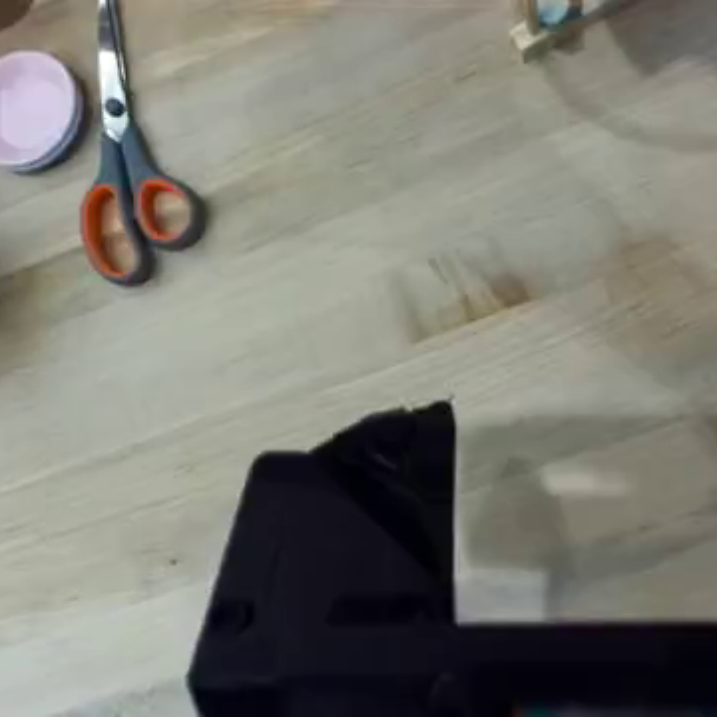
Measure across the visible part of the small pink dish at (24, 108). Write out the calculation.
True size ≈ 8.4 cm
Edges: (24, 50), (24, 172)
Apparent size = 172 − 50 = 122 px
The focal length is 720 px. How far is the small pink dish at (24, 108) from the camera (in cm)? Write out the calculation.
Distance from the camera = focal length × true size / apparent size = 720 × 8.4 / 122 = 49.6 cm
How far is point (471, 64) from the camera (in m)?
0.44
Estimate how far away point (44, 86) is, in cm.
47.7
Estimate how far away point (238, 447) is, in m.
0.43
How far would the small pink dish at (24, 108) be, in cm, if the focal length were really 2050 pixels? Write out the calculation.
Distance from the camera = focal length × true size / apparent size = 2050 × 8.4 / 122 = 141.1 cm
